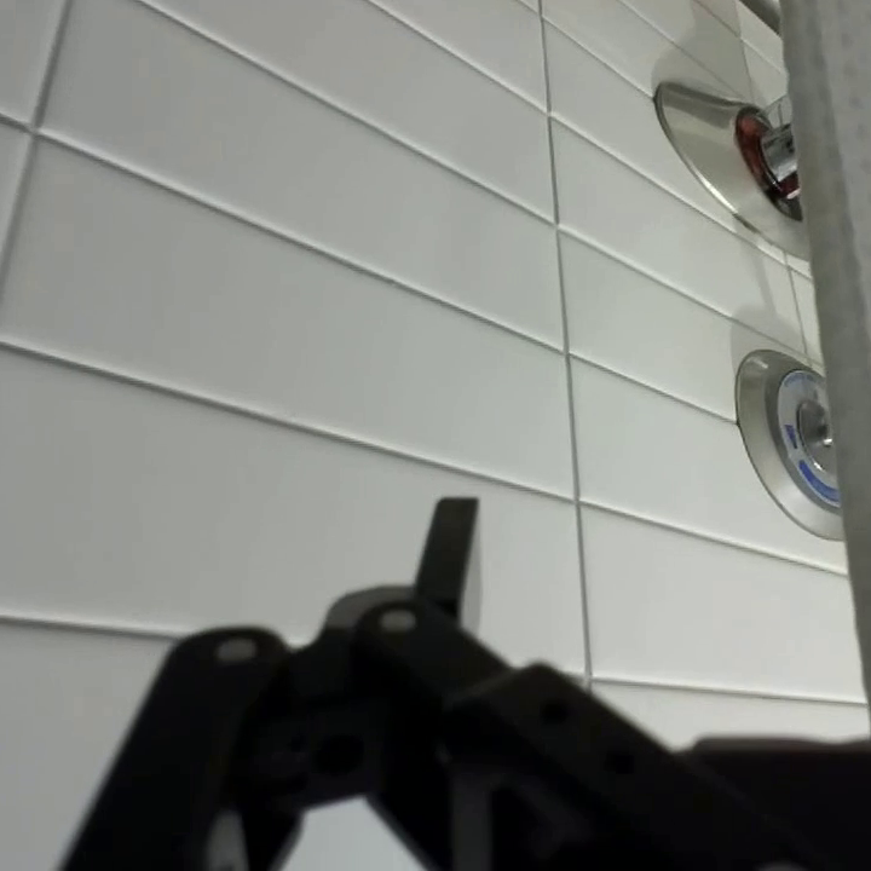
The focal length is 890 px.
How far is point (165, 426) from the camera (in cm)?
27.1
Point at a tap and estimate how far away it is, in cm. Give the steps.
Pixel: (792, 440)
Edges: (772, 350), (802, 529)
Size in the image = √((802 - 772)² + (529 - 350)²) = 181 px
True size ≈ 11.3 cm
Distance = focal length × true size / size in the image = 890 × 11.3 / 181 = 55.6 cm
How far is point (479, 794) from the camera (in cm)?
9.3
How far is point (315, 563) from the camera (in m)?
0.288
